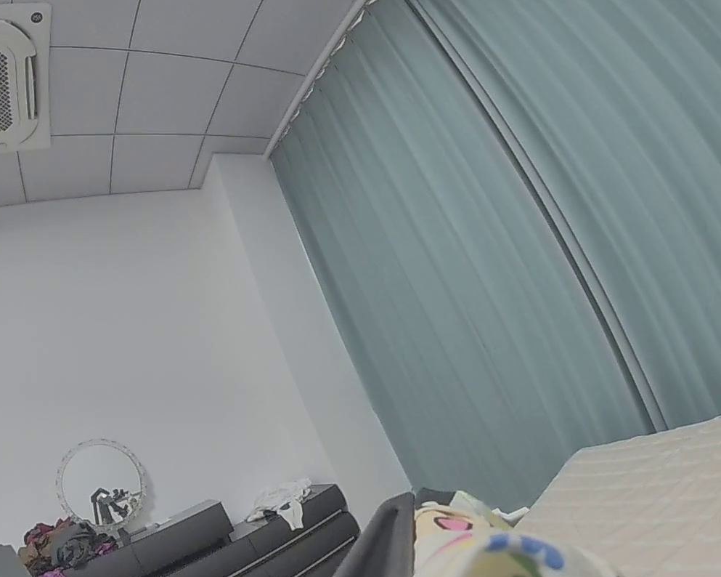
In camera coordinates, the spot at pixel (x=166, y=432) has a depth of 6.6 ft.
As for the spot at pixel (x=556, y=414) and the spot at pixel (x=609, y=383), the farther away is the spot at pixel (x=556, y=414).
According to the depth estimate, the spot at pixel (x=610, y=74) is 3.5 ft from the camera.
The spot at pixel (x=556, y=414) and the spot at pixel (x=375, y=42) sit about 7.0 ft from each other.
